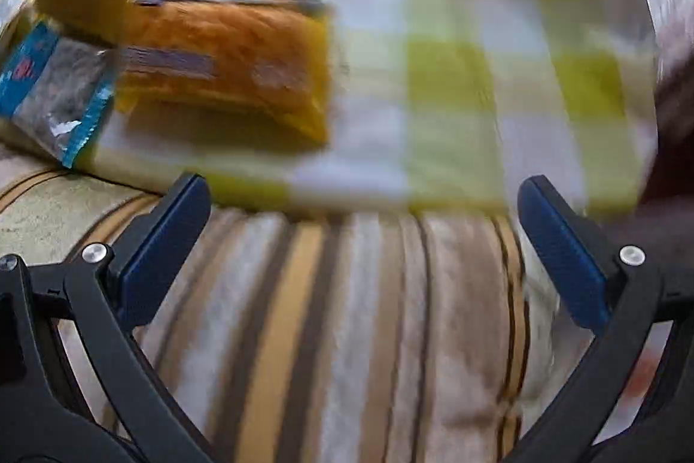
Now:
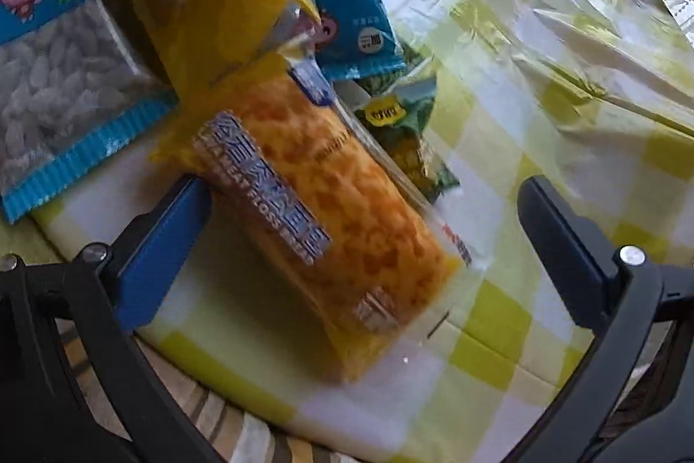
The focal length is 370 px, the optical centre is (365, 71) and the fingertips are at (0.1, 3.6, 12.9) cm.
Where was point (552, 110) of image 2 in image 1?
out of view
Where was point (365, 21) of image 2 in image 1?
out of view
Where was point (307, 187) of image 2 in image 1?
[183, 42]
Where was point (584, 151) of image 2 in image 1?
out of view
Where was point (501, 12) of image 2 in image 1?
out of view
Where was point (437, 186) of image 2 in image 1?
out of view
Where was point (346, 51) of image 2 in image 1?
out of view
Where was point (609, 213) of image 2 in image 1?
out of view
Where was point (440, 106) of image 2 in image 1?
out of view
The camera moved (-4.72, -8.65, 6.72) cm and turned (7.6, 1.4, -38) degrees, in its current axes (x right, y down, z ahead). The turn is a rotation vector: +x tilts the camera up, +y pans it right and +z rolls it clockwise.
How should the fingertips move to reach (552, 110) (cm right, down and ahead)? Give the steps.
In image 1: out of view, so can't triangulate
Depth by eye ~ 29.1 cm
Right of the camera ~ 16.3 cm
Down from the camera ~ 3.4 cm
Offset = (right, down, depth) - fingertips = (16.3, 3.4, 29.1) - (0.1, 3.6, 12.9) = (16.2, -0.2, 16.2) cm
Between the fingers? no
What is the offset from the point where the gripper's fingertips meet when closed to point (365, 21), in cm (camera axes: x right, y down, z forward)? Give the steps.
In image 1: out of view, so can't triangulate
Depth by eye ~ 17.4 cm
Right of the camera = (x - centre x) * depth / focal length = (365 - 365) * 17.4 / 370 = 0.0 cm
Down from the camera = (y - centre y) * depth / focal length = (21 - 71) * 17.4 / 370 = -2.4 cm
Offset = (right, down, depth) - fingertips = (0.0, -2.4, 17.4) - (0.1, 3.6, 12.9) = (-0.1, -6.0, 4.5) cm
Between the fingers? no
